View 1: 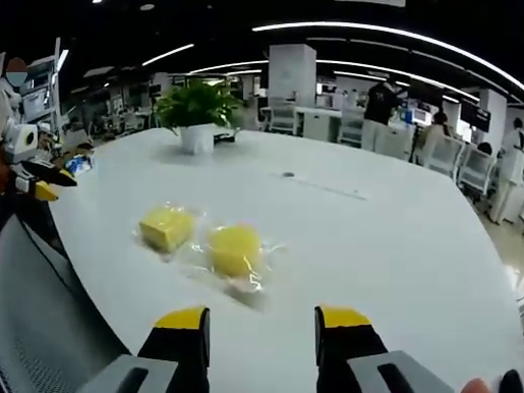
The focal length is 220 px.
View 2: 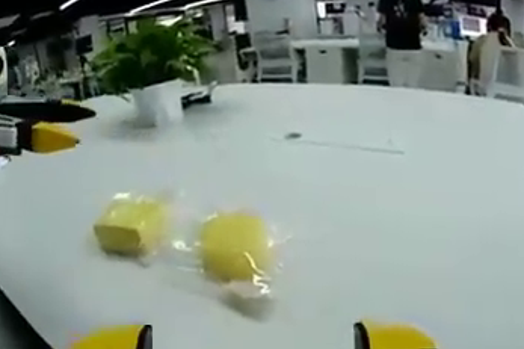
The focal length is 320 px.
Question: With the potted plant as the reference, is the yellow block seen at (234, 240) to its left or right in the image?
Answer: Right

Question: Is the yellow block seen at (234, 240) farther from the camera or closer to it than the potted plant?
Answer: Closer

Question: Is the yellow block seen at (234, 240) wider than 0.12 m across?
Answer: No

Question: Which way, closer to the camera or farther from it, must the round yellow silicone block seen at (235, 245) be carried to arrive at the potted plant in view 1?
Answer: Farther

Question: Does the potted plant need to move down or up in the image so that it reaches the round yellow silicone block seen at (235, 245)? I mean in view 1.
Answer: Down

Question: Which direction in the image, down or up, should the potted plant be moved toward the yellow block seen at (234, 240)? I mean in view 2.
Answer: Down

